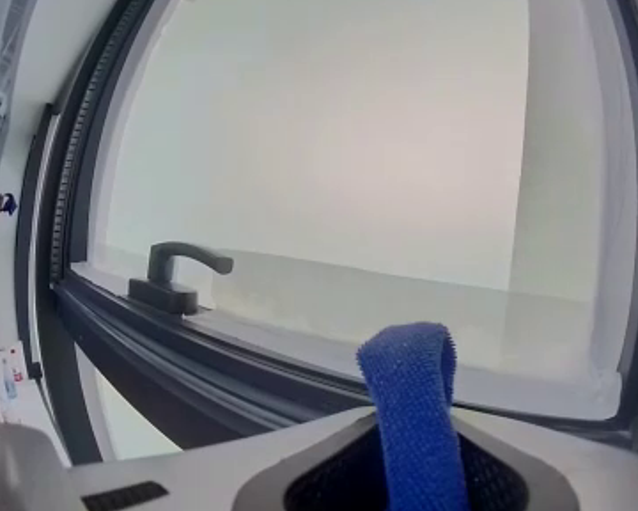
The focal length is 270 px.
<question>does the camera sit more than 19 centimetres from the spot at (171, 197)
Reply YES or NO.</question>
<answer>YES</answer>
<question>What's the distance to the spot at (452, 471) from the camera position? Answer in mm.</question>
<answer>The camera is 56 millimetres from the spot at (452, 471).</answer>
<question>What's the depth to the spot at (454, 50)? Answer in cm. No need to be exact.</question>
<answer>Depth: 15 centimetres.</answer>
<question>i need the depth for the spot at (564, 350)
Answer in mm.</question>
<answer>Roughly 102 millimetres from the viewpoint.</answer>
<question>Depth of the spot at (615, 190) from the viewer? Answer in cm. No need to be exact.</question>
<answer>It's roughly 9 centimetres from the lens.</answer>
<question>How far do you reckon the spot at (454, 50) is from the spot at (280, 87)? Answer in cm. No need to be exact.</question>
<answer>About 16 centimetres apart.</answer>
